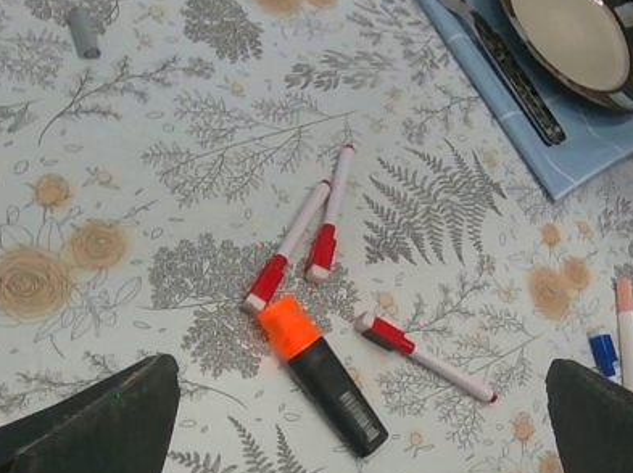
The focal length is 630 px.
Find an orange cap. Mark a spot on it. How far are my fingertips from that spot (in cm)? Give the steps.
Where the fingertips would meet: pixel (361, 371), depth ≈ 14.9 cm
Orange cap: pixel (289, 325), depth ≈ 36.6 cm
Forward = object depth - fingertip depth = 36.6 - 14.9 = 21.7 cm
Right of the fingertips ≈ -4.4 cm
Down from the fingertips ≈ 0.0 cm
Distance = √(forward² + right² + down²) = √(21.7² + (-4.4)² + 0.0²) = 22.1 cm
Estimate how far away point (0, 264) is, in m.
0.320
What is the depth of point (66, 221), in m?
0.344
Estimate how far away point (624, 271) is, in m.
0.558
